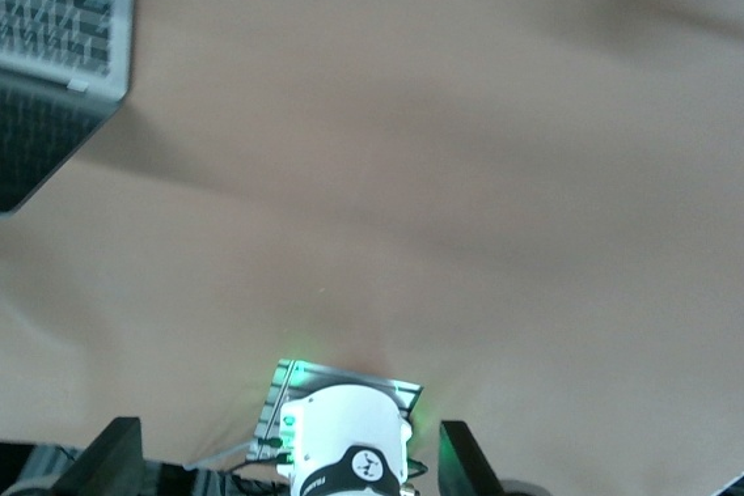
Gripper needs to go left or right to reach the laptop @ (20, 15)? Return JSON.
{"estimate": "left"}
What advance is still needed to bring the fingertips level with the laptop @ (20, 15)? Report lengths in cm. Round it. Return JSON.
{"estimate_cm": 27}
